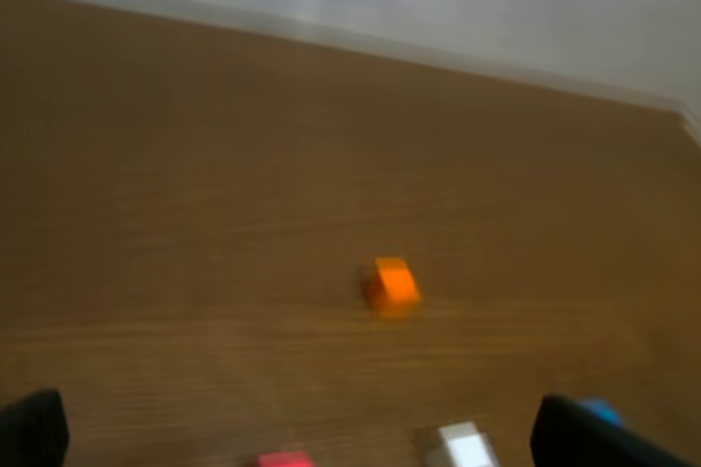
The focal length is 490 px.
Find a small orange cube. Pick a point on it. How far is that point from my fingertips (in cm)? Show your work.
Where the fingertips would meet: at (294, 423), depth ≈ 9.6 cm
Small orange cube: at (391, 288), depth ≈ 35.4 cm
Ahead = object depth - fingertip depth = 35.4 - 9.6 = 25.8 cm
Right of the fingertips ≈ 7.1 cm
Down from the fingertips ≈ -0.3 cm
Distance = √(ahead² + right² + down²) = √(25.8² + 7.1² + (-0.3)²) = 26.8 cm
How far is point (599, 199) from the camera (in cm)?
58.8
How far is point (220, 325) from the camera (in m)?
0.317
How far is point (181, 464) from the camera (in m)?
0.255
